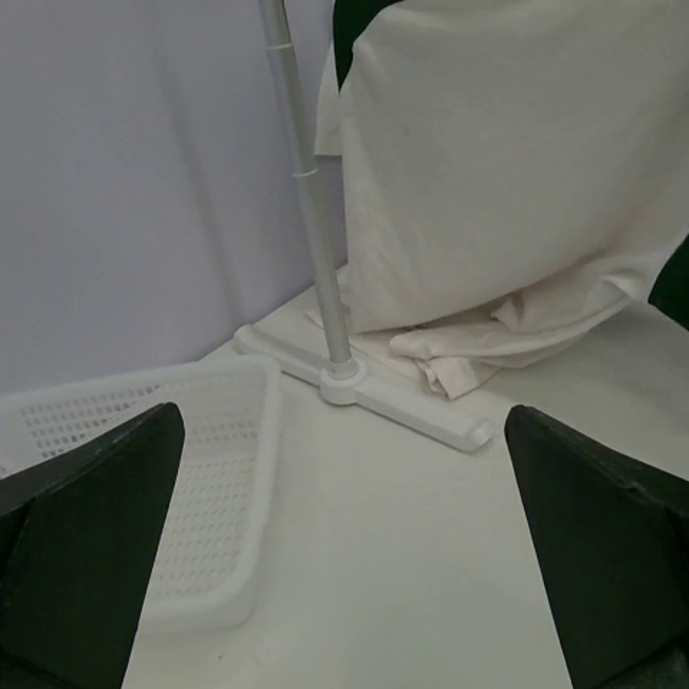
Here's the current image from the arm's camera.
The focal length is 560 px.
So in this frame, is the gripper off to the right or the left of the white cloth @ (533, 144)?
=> left
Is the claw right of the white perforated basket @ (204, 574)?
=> Yes.
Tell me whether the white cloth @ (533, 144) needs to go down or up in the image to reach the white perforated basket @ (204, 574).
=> down
